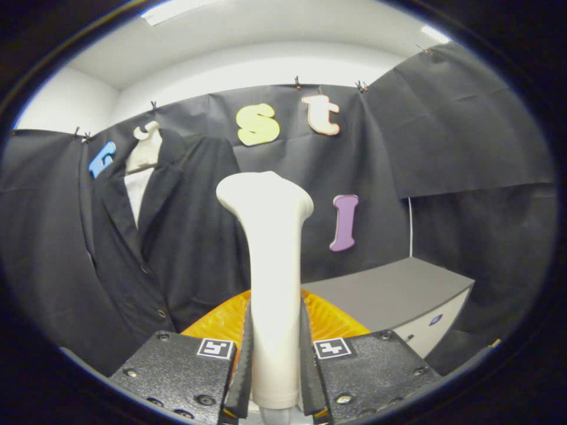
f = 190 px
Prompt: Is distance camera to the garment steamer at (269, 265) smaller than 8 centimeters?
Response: no

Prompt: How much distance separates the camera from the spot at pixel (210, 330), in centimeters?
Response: Maybe 7.5 centimeters.

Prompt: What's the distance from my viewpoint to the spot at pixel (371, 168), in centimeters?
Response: Depth: 65.1 centimeters.

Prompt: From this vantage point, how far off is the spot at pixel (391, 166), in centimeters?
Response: Depth: 64.4 centimeters.

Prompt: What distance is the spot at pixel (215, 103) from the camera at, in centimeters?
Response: About 53.7 centimeters.

